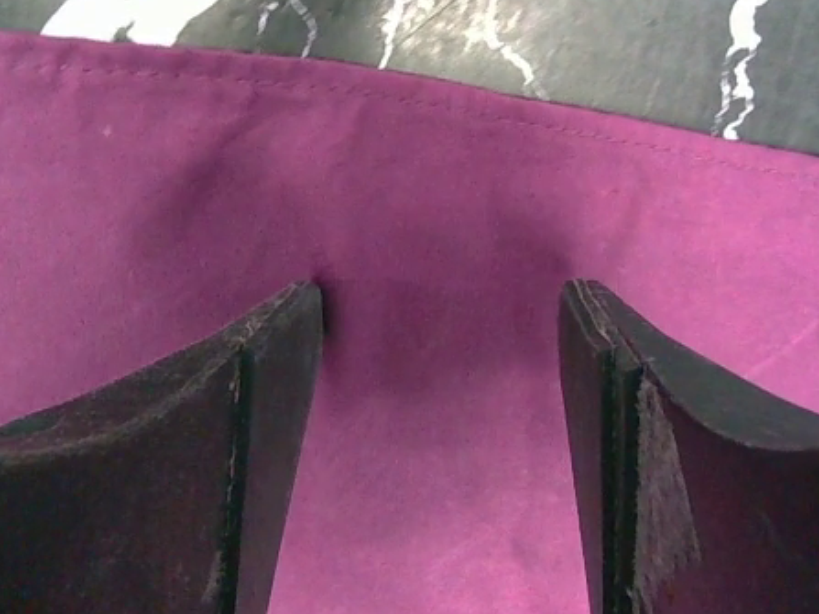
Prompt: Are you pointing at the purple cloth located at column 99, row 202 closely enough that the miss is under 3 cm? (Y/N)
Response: N

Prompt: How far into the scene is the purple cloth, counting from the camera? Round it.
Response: about 14 cm

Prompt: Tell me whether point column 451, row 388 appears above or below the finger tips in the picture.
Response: below

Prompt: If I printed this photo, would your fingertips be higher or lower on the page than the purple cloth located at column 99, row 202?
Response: lower

